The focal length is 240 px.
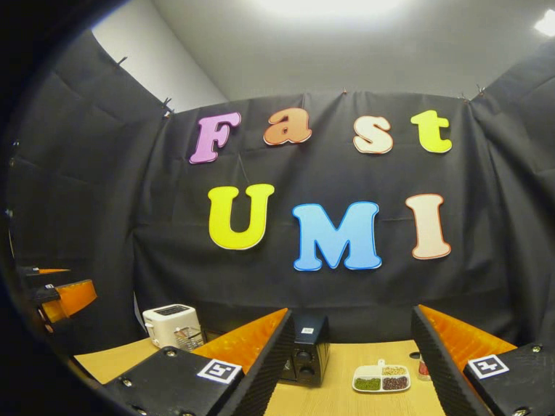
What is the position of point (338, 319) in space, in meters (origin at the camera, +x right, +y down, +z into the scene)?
(0.200, 0.471, 0.753)

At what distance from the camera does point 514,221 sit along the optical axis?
0.529m

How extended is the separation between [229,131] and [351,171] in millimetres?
678

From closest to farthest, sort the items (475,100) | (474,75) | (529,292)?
(529,292)
(475,100)
(474,75)

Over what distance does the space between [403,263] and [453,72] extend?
2138 mm

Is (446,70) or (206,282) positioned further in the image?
(446,70)

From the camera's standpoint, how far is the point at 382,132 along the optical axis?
0.915m

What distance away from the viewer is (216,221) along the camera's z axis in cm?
101.5

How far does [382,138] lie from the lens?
905mm

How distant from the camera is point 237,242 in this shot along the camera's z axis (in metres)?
0.954

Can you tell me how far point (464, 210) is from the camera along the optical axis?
0.698 metres

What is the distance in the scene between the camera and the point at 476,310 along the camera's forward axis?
0.560 meters

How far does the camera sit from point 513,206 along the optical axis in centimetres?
54.6

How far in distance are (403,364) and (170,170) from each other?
1378 millimetres

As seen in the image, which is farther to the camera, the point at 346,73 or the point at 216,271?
the point at 346,73

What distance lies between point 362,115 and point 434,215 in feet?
2.035

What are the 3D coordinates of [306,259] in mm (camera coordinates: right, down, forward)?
(104, 217, 849)

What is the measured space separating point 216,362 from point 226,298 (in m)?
0.941

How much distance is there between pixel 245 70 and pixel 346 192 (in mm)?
2138

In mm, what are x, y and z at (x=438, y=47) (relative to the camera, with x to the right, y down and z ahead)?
(1195, -1630, 1182)

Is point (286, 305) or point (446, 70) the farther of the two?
point (446, 70)

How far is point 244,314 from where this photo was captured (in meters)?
0.880

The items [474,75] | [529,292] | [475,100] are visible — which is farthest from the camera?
[474,75]
